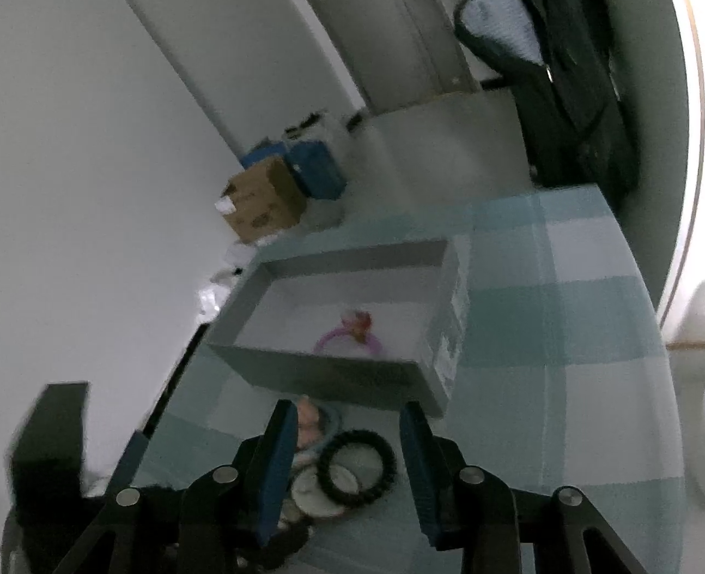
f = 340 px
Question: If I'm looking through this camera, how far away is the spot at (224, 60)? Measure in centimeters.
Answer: about 124.2 centimeters

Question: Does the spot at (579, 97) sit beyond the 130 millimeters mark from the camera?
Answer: yes

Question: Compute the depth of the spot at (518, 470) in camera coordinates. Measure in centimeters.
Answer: about 14.1 centimeters

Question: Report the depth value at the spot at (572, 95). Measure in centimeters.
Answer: about 31.4 centimeters

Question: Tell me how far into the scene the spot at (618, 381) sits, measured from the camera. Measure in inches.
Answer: about 5.6 inches

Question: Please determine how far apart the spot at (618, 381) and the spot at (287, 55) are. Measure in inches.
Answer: about 85.0 inches

